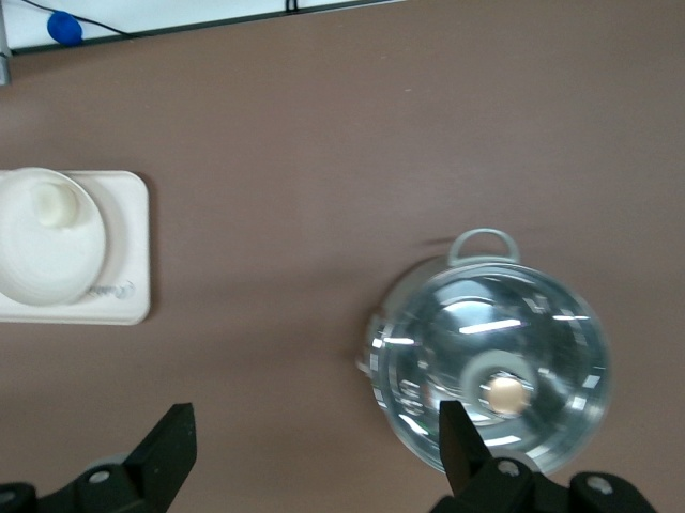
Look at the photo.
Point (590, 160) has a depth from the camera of 0.543m.
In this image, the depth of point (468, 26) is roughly 0.546m.
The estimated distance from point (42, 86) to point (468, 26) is 0.606m.
